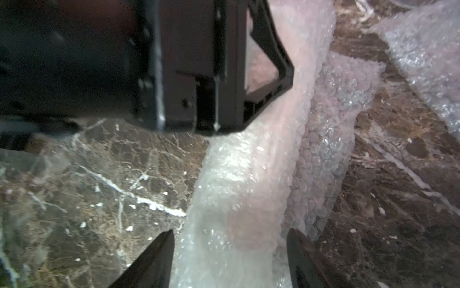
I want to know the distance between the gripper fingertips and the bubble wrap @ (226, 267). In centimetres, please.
3.1
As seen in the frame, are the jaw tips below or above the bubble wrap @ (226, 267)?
above
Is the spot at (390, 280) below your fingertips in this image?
yes
